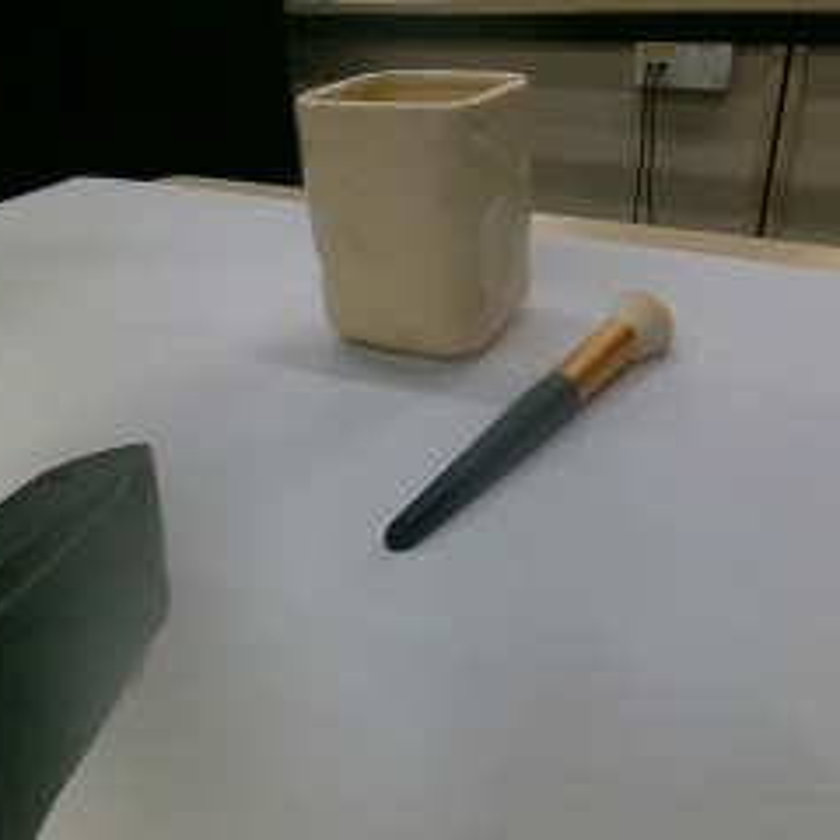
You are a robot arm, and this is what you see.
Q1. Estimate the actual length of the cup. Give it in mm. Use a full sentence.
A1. The real-world length of the cup comes to approximately 135 millimetres.

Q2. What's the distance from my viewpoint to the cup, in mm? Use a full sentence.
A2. The z-distance from the camera to the cup is 285 millimetres.

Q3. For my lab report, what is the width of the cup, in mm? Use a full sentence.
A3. Side to side, the width of the cup is about 95 millimetres.

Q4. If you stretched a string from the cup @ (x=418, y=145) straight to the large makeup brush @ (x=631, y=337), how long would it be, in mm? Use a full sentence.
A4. In the real scene, the cup @ (x=418, y=145) and the large makeup brush @ (x=631, y=337) are separated by 116 millimetres, point to point.

